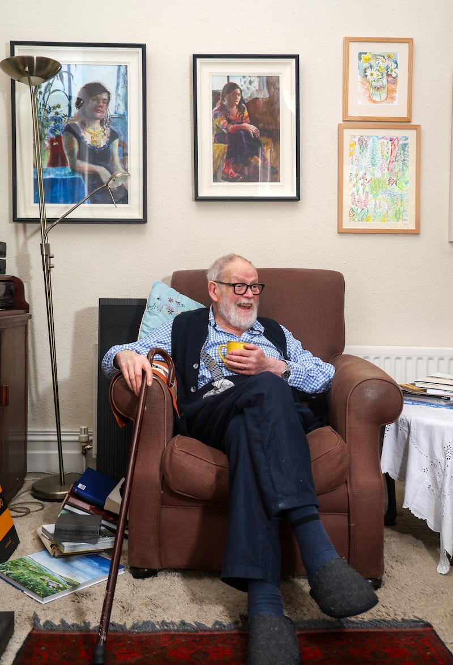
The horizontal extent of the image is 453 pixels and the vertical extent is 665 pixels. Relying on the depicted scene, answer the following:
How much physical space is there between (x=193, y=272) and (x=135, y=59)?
1.13 meters

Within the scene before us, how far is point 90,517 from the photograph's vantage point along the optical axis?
6.30 feet

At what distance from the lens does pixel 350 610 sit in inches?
51.6

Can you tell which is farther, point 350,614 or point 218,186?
point 218,186

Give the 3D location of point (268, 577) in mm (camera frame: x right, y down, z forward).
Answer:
(107, 632, 1430)

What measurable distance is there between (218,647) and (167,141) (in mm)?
2232

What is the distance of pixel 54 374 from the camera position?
2.55 m

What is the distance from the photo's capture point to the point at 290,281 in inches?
94.8

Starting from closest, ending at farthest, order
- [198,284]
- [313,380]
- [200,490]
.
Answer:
1. [200,490]
2. [313,380]
3. [198,284]

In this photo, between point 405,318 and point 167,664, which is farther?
point 405,318

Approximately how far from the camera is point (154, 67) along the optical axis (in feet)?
8.98

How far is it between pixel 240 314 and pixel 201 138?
108 cm

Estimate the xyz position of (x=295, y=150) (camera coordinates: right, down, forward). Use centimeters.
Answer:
(34, -90, 274)

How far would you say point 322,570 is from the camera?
4.52ft

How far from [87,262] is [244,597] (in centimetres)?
178

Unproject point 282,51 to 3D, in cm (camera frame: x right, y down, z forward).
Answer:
(28, -139, 275)

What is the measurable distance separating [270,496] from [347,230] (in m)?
1.70

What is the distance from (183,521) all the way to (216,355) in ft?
2.04

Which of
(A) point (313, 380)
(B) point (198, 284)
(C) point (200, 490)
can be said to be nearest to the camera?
(C) point (200, 490)

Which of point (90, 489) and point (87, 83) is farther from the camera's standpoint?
point (87, 83)

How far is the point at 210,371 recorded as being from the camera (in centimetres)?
208

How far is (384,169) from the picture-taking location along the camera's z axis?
9.12 feet

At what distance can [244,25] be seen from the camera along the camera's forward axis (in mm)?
2730
